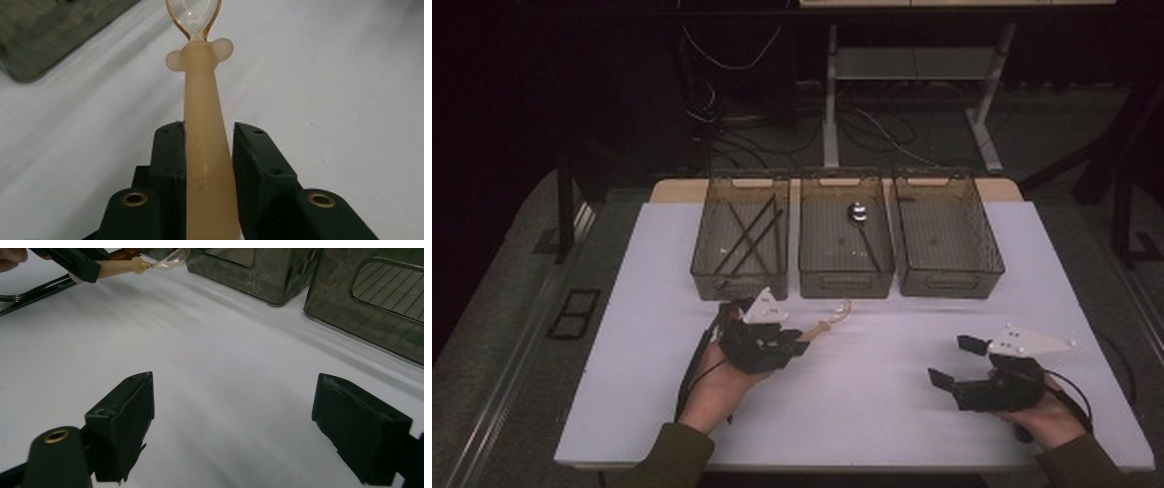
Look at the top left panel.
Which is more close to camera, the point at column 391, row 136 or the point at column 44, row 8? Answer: That would be the point at column 44, row 8.
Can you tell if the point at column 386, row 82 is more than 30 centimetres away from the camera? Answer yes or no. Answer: no
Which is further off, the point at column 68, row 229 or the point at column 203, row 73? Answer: The point at column 68, row 229 is further.
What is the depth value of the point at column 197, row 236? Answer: Around 7.8 centimetres.
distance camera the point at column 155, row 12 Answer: The depth is 20.6 centimetres.
